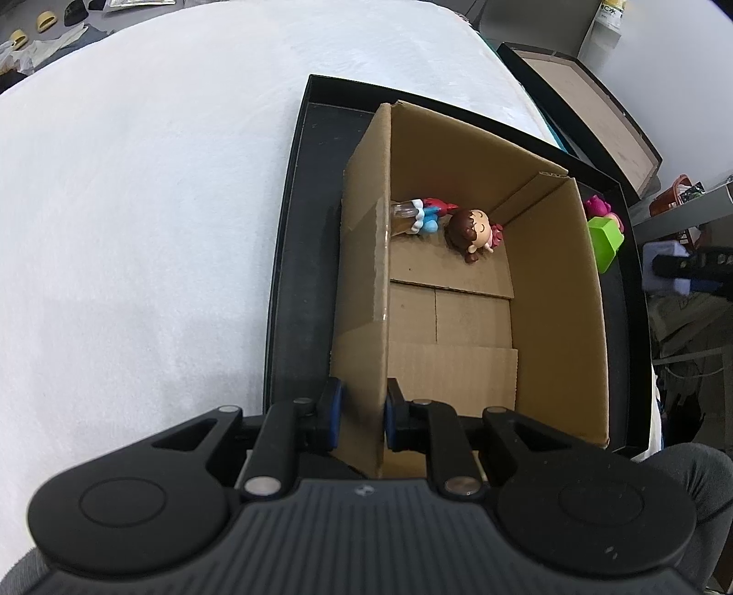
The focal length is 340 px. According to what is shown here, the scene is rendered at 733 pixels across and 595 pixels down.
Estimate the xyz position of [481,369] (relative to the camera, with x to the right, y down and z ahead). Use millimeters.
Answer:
(90, 49, 245)

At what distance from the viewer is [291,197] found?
0.25 m

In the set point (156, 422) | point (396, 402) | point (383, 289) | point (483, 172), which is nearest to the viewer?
point (396, 402)

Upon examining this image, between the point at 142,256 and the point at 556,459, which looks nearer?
the point at 556,459

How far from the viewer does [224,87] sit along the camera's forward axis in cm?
26.2

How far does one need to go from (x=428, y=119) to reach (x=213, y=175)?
170 mm

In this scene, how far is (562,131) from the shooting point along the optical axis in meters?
0.44

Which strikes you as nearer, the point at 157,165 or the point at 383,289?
the point at 383,289

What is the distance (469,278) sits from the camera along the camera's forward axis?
261mm

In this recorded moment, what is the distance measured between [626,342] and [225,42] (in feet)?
1.95

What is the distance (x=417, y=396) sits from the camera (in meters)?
0.23

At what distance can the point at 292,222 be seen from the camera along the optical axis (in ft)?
0.81

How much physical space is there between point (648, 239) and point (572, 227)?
499 millimetres

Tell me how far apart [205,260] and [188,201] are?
52 mm

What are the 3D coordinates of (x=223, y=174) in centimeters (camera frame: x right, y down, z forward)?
(-11.0, -10.4, 24.2)

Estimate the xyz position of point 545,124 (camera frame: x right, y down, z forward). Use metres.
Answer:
(0.257, -0.252, 0.378)

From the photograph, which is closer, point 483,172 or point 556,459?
point 556,459

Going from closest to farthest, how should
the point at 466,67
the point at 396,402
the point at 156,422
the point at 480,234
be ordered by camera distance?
the point at 396,402 → the point at 156,422 → the point at 480,234 → the point at 466,67

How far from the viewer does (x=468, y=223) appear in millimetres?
245

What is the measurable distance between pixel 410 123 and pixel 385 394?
0.494 ft

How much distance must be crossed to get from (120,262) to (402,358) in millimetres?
217

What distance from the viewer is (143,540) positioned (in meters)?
0.04

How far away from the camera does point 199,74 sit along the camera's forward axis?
25.8 cm
